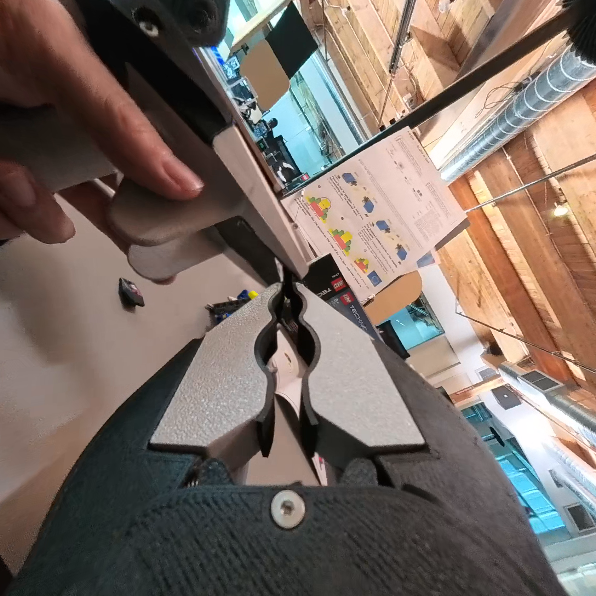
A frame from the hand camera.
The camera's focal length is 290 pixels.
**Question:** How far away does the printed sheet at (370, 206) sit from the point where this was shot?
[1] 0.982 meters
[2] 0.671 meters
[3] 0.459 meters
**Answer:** 2

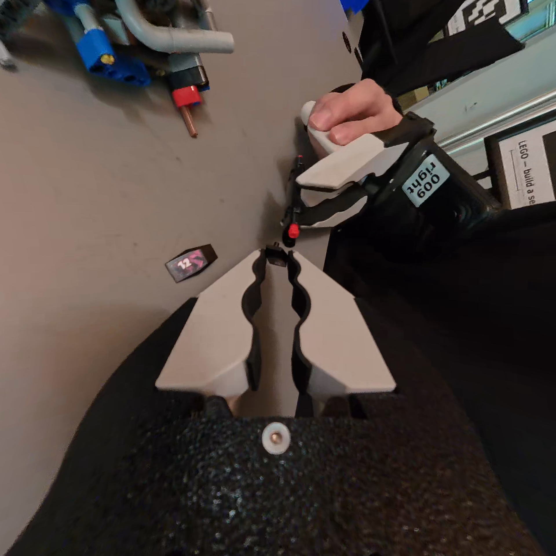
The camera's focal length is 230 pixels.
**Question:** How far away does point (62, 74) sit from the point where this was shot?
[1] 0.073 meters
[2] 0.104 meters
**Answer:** 2

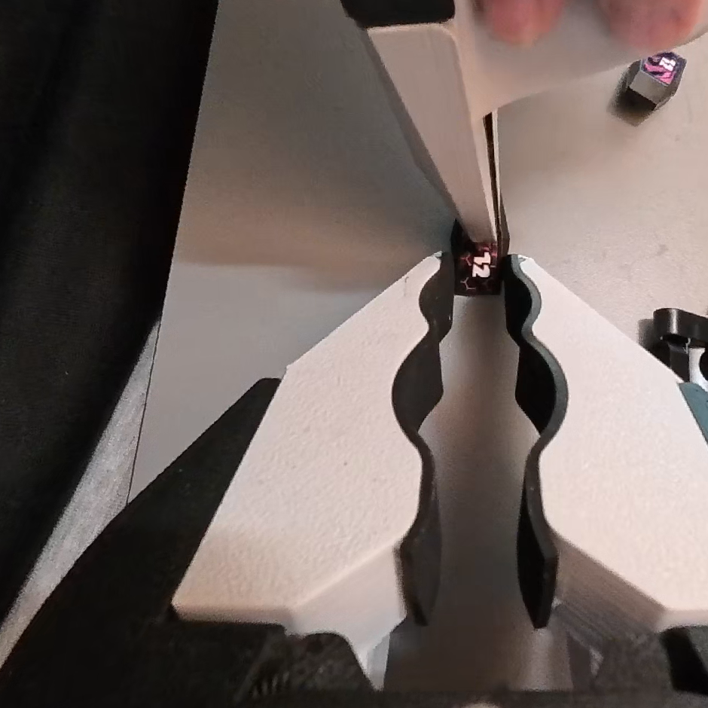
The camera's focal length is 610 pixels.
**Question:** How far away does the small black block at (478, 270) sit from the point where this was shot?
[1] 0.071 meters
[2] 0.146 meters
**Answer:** 2

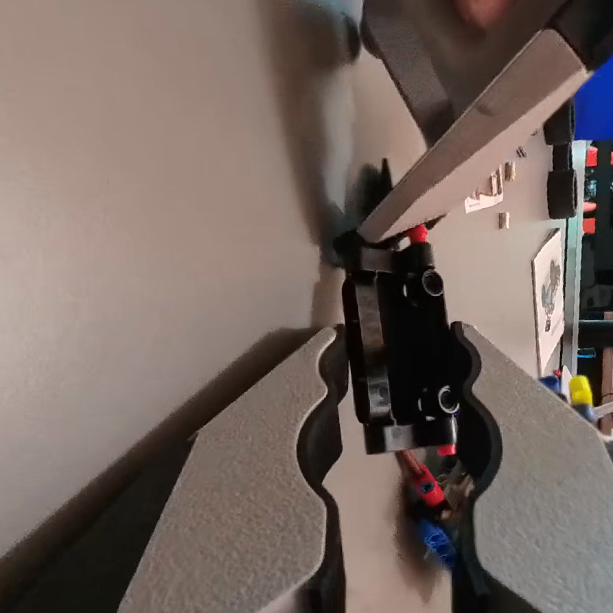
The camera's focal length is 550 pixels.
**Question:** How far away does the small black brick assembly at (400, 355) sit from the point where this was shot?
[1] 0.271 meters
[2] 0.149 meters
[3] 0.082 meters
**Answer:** 2

